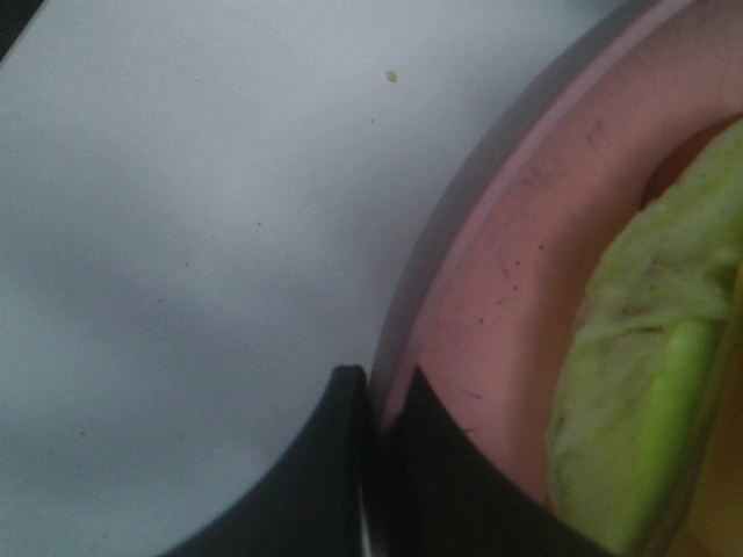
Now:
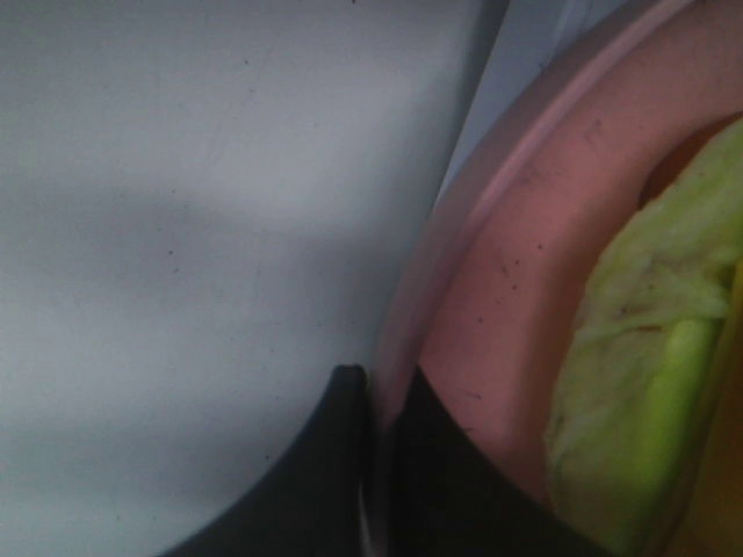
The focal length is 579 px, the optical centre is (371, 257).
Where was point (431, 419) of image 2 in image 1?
on the gripper
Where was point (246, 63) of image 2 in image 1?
out of view
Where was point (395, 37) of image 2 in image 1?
out of view
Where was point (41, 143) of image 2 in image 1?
out of view
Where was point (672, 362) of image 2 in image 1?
moved
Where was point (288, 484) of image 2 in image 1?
on the gripper
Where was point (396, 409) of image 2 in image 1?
on the gripper
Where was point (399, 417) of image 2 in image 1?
on the gripper
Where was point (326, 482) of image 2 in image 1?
on the gripper
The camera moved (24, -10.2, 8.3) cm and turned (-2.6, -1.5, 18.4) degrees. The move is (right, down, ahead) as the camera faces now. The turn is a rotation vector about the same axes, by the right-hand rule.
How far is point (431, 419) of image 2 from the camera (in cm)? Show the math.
Same point in image 1: it moves with the camera, so can't triangulate
Estimated depth ≈ 9.3 cm
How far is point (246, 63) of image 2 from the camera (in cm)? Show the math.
Same point in image 1: out of view, so can't triangulate
Estimated depth ≈ 17.8 cm
